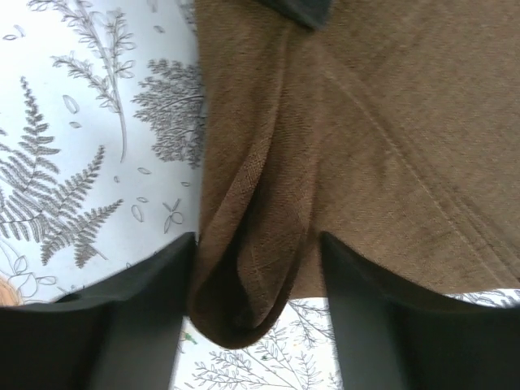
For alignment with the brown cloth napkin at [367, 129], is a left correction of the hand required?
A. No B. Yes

A. No

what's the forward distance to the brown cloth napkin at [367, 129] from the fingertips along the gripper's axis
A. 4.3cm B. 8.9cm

A. 4.3cm

